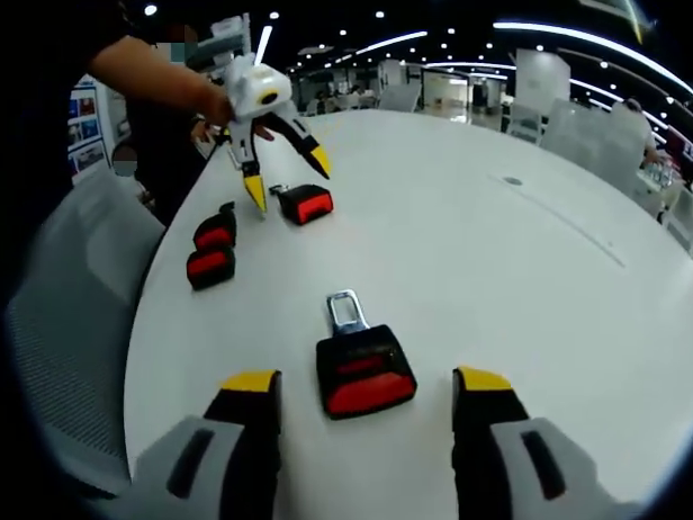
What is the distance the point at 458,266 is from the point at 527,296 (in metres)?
0.07

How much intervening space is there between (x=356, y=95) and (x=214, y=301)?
560.9 cm

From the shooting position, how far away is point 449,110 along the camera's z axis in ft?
15.34

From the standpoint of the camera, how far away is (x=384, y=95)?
4.932 feet

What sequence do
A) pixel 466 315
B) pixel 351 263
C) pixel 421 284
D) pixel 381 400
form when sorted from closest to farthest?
pixel 381 400
pixel 466 315
pixel 421 284
pixel 351 263

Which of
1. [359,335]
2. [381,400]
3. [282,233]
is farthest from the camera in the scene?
[282,233]

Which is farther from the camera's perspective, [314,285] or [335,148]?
[335,148]

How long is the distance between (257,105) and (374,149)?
0.35m

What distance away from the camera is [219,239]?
236 millimetres

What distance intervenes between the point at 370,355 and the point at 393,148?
20.59 inches

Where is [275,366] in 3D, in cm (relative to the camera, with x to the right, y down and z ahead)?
(-4.8, 7.0, 14.3)

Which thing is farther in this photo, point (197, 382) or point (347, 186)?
point (347, 186)

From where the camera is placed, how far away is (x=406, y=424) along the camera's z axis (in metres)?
0.11

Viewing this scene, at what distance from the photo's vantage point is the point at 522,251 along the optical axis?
20.1 cm

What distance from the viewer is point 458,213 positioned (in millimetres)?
265

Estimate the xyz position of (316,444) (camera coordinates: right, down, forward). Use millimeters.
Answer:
(-18, 101, 102)

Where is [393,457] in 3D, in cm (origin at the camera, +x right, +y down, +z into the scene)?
(2.3, 10.4, 9.2)

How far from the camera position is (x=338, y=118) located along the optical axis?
1091mm

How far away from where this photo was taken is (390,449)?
9.6cm

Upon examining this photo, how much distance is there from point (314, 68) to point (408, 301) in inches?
267.53

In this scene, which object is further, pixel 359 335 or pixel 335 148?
pixel 335 148

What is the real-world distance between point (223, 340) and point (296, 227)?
154 millimetres

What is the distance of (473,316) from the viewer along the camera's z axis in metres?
0.15
